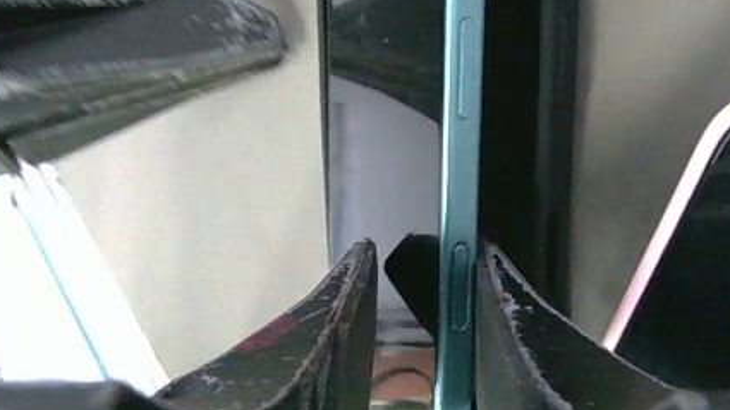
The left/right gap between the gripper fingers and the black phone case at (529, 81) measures 0.9 inches to the right.
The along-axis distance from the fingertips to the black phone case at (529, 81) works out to 0.9 inches.
